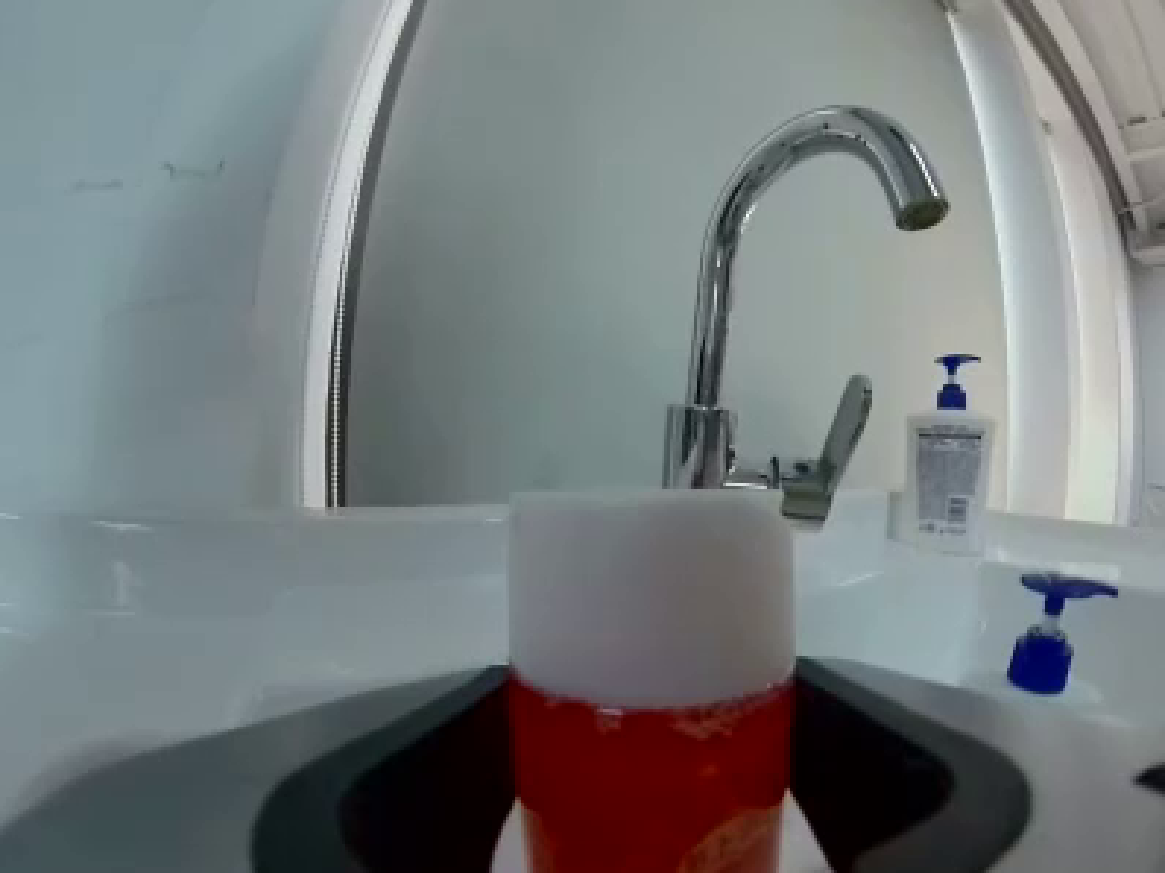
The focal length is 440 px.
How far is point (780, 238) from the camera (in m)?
0.57
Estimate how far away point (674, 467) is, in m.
0.26
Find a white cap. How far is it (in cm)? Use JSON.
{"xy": [654, 593], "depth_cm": 6.4}
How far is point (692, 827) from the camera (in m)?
0.06
